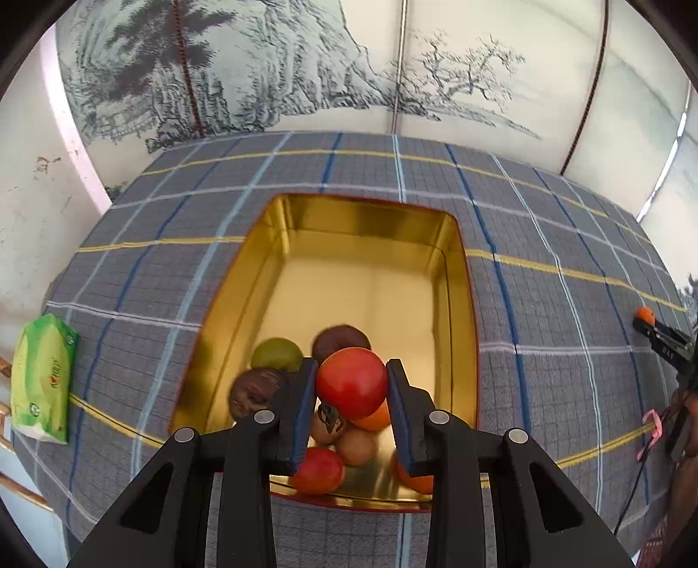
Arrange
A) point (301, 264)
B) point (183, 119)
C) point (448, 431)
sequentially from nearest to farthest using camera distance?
point (448, 431) → point (301, 264) → point (183, 119)

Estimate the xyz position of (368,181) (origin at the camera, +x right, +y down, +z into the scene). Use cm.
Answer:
(2.5, -15.6, 34.3)

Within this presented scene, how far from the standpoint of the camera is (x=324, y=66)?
42.2 centimetres

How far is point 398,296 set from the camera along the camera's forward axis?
9.24 inches

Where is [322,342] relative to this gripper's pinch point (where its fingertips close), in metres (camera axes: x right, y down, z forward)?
(-0.018, -0.004, 0.044)

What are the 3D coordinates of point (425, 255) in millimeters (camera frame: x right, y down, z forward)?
(77, -40, 262)

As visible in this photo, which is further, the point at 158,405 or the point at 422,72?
the point at 422,72

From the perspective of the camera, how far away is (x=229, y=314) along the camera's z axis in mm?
191

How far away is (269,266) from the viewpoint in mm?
249

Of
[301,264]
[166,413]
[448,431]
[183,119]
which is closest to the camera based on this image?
[448,431]

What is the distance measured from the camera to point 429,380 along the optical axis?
0.627 ft

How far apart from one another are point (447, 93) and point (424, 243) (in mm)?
469

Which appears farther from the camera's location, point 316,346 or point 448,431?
point 316,346

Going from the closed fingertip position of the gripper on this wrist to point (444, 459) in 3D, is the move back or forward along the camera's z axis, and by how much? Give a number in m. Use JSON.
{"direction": "back", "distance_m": 0.075}

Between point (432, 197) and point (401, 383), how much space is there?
29.8 cm

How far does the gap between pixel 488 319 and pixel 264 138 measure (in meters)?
0.50

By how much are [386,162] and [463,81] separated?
337mm

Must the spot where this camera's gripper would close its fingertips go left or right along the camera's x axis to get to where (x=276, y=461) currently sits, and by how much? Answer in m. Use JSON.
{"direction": "left", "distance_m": 0.019}

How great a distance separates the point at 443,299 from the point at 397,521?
188 mm

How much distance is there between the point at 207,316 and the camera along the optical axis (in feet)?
0.53

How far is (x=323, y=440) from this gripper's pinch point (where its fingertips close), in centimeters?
5.9

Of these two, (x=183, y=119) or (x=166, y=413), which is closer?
(x=166, y=413)

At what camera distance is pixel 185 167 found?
0.39m

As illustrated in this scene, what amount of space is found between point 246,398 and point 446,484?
115 mm

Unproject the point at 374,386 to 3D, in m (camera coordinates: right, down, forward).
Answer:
(0.009, 0.035, 0.098)

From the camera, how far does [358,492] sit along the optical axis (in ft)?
0.47

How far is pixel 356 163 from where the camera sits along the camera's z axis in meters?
0.38
